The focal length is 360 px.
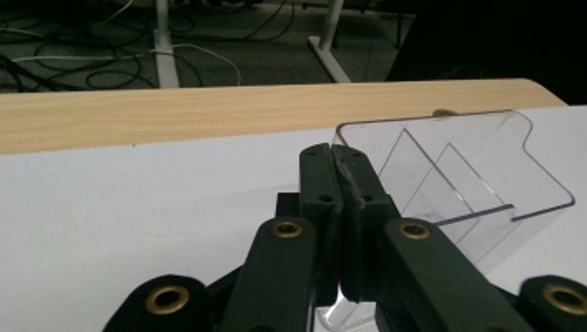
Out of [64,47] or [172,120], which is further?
[64,47]

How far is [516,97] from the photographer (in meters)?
0.51

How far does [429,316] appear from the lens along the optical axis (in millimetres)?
54

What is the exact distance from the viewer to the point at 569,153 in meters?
0.39

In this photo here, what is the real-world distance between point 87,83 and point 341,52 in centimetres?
115.9

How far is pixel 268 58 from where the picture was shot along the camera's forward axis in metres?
1.68

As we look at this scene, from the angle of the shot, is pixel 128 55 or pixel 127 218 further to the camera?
pixel 128 55

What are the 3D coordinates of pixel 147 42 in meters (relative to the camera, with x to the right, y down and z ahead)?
(-0.636, -0.540, 1.600)

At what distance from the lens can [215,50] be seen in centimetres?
164.2

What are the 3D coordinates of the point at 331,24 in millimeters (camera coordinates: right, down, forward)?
(176, -650, 1656)

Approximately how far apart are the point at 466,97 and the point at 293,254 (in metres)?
0.48

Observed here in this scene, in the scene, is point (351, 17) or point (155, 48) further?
point (351, 17)

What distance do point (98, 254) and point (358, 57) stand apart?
180.9 centimetres

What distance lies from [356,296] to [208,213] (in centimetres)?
17.5

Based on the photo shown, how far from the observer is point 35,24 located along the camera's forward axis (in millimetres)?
1510

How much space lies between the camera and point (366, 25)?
215.9 centimetres

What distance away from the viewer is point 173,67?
1456 millimetres
